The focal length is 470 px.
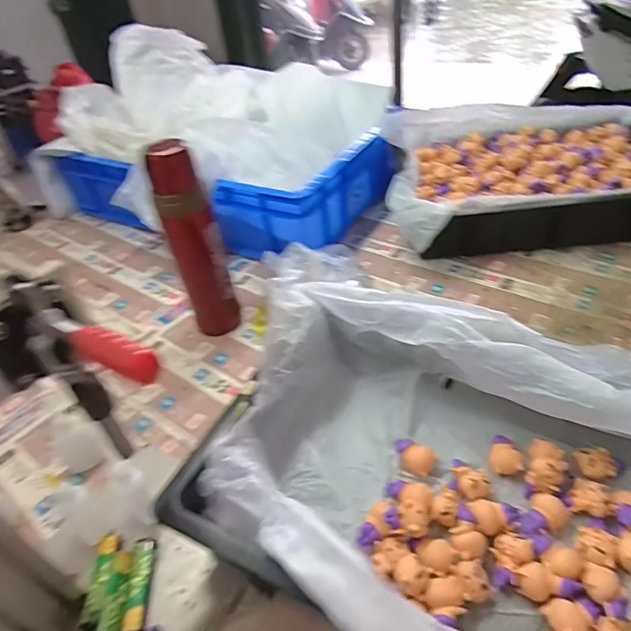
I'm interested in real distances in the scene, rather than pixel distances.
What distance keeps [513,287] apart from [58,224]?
94.1 centimetres

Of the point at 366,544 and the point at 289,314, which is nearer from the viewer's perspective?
the point at 366,544

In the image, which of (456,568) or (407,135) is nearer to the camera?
(456,568)

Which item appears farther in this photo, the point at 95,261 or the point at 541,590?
the point at 95,261

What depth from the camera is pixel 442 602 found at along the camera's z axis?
0.372m

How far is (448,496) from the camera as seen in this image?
0.436 meters

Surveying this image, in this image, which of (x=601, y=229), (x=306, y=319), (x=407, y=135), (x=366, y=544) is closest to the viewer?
(x=366, y=544)

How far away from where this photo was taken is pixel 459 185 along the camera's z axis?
0.775m

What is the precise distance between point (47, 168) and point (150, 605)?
0.865 meters

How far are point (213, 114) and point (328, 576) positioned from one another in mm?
785

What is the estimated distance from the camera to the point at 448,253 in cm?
76.2

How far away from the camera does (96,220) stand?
3.389ft

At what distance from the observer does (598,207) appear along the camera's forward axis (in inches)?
26.93

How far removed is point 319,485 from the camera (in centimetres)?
46.3

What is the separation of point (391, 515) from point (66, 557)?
0.328 meters

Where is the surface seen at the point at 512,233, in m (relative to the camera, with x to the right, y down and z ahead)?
(0.310, -0.129, 0.734)

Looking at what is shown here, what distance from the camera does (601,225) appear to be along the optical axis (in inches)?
27.70

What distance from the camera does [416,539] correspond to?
16.78 inches

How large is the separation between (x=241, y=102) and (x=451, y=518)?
2.570 ft

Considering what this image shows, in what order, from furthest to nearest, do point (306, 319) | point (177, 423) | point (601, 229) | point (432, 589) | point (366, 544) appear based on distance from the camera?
point (601, 229) → point (177, 423) → point (306, 319) → point (366, 544) → point (432, 589)

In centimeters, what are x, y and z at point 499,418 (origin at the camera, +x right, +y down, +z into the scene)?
(20.0, 11.2, 50.6)

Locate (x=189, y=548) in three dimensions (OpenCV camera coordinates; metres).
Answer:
(-0.123, 0.228, 0.457)

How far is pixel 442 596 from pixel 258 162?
29.22 inches
